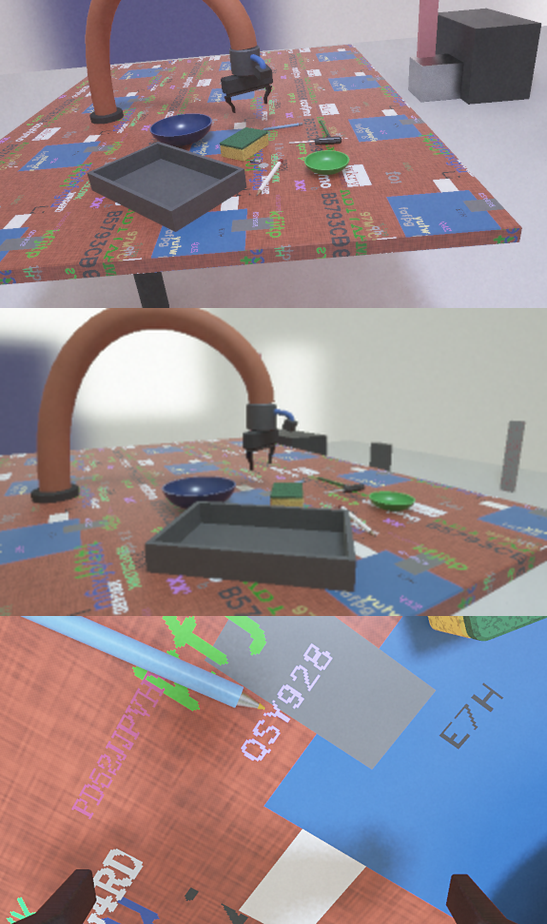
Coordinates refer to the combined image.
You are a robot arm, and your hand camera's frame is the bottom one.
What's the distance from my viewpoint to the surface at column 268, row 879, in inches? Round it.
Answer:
7
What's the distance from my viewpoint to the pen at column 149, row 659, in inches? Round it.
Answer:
5
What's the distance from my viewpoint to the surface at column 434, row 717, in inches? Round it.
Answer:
6
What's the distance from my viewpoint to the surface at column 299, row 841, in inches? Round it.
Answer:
7
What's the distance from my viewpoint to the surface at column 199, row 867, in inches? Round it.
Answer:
7
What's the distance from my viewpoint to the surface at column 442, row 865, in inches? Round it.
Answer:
7
